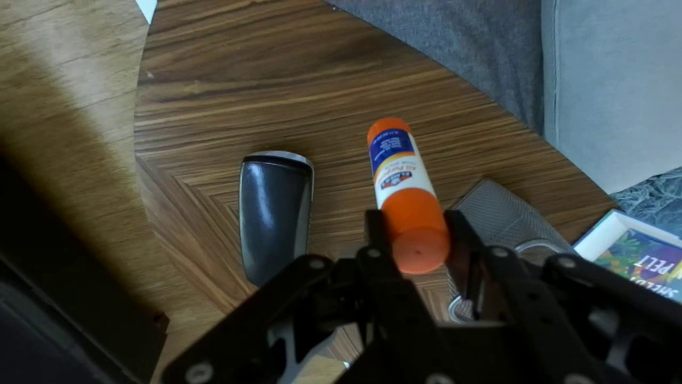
The estimated width of the glue stick located at [408, 204] is 2.6 cm.
Out of the glue stick located at [408, 204] and the book located at [626, 246], the one further from the camera is the book.
